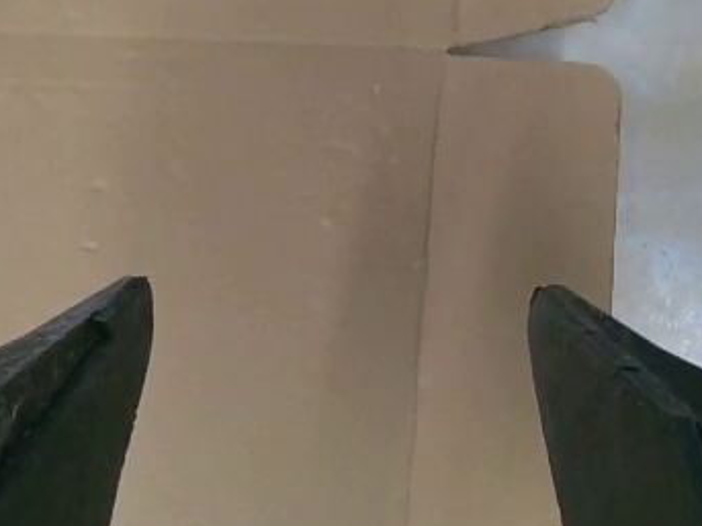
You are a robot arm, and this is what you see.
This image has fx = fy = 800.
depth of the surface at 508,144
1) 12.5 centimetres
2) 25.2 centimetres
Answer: 2
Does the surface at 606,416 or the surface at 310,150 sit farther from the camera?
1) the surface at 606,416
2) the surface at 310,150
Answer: 2
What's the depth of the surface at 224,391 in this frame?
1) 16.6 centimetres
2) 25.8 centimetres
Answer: 2
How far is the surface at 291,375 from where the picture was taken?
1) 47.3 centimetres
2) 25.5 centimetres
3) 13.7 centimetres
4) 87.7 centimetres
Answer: 2
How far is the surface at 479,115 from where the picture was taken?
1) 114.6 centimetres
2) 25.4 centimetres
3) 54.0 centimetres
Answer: 2
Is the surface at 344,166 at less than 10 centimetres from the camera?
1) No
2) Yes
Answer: 1
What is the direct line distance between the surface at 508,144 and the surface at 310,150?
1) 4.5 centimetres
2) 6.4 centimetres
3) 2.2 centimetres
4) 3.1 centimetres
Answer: 2
